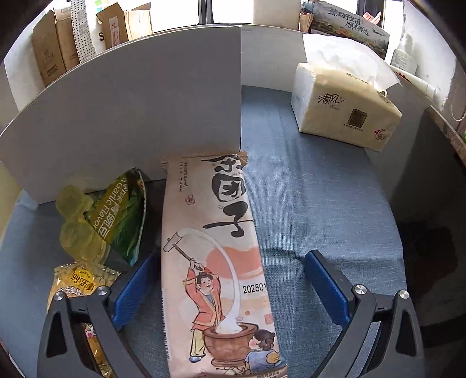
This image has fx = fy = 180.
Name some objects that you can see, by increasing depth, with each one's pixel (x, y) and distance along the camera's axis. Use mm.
- white tube: [229, 325]; 69 mm
- pink snack package: [218, 319]; 71 mm
- green snack bag: [118, 215]; 102 mm
- tissue pack: [339, 105]; 151 mm

